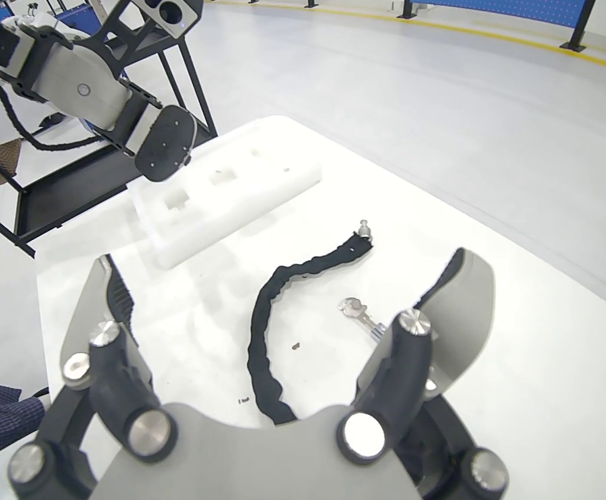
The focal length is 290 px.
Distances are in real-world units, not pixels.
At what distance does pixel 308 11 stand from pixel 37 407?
4.174 metres

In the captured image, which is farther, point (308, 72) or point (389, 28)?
point (389, 28)

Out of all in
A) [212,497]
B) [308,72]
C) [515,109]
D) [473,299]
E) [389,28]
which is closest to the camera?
[212,497]

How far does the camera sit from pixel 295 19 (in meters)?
3.063

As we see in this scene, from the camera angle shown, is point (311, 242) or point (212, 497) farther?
point (311, 242)

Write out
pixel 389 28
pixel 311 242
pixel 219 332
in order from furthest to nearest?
pixel 389 28 → pixel 311 242 → pixel 219 332

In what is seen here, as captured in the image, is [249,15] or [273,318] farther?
[249,15]

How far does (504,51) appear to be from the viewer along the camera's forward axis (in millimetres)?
2024

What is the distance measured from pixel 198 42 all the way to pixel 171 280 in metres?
3.780

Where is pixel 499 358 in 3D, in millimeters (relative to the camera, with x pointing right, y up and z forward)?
(204, -113, 317)

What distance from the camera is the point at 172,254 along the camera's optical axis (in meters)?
0.403

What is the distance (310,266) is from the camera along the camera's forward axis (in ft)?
1.272

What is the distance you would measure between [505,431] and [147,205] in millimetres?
546

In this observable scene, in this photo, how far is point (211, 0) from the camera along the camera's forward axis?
165.90 inches

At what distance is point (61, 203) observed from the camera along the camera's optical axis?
88.2cm

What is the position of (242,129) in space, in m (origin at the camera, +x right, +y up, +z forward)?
(-0.126, 0.243, 0.552)

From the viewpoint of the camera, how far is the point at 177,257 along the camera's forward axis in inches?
16.17

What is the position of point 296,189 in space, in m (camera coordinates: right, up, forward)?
(-0.017, 0.101, 0.475)

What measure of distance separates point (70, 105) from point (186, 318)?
0.272 m

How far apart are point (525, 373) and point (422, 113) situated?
171.1cm

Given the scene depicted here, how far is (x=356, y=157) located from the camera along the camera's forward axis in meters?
0.530

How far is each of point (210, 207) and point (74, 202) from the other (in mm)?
803

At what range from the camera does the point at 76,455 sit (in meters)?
0.064
